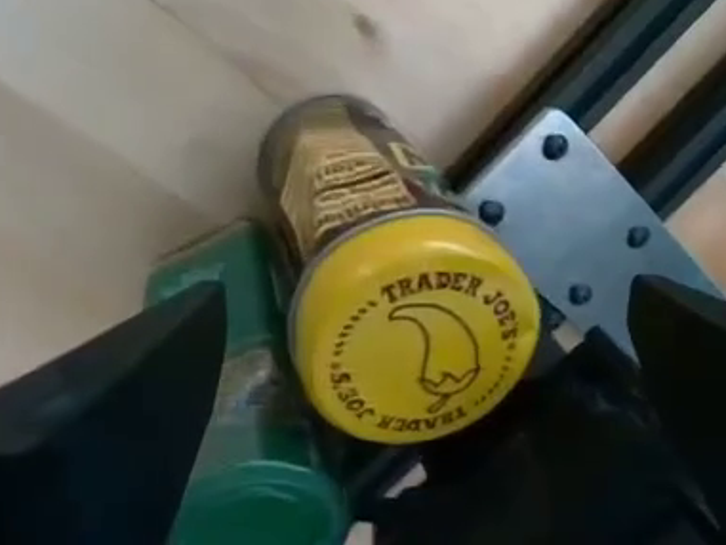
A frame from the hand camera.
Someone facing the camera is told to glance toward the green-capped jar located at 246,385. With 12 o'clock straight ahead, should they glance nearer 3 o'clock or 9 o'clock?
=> 3 o'clock
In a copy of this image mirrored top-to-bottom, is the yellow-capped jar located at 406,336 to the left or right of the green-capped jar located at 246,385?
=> right
